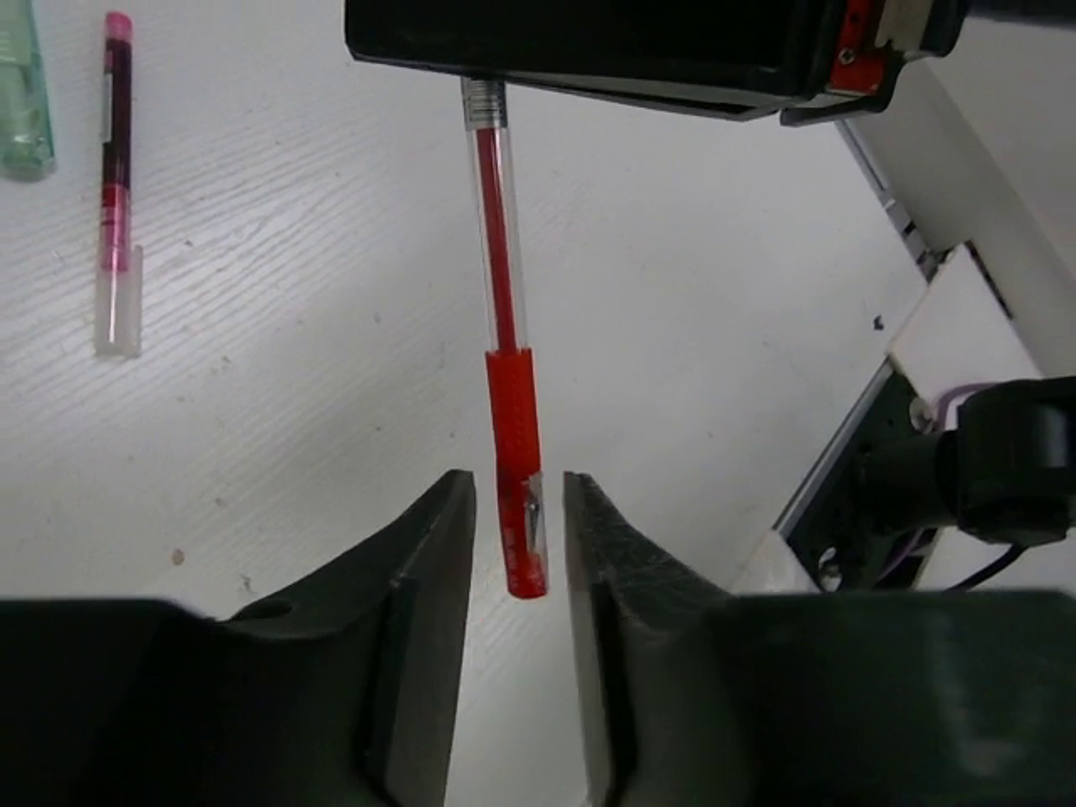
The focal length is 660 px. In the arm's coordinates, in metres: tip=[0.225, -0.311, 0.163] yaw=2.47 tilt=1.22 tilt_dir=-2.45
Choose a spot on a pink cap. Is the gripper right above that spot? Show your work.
Pink cap: pixel (113, 29)
Where the gripper would land: (516, 484)
Error right in the image ≈ -0.112 m
Error up in the image ≈ 0.196 m
Image right, in the arm's axes = (cos(yaw), sin(yaw)) = (cos(2.47), sin(2.47)) = (-0.783, 0.622)
Image up, in the arm's axes = (-sin(yaw), cos(yaw)) = (-0.622, -0.783)
Move = error right × image right + error up × image up = -0.112 × (-0.783, 0.622) + 0.196 × (-0.622, -0.783) = (-0.034, -0.223) m
Target = tip + move = (0.225, -0.311) + (-0.034, -0.223) = (0.191, -0.534) m
Length of the move = √((-0.034)² + (-0.223)²) = 0.226 m
Lined up (within 0.02 m)? 0.226 ≥ 0.02, so no
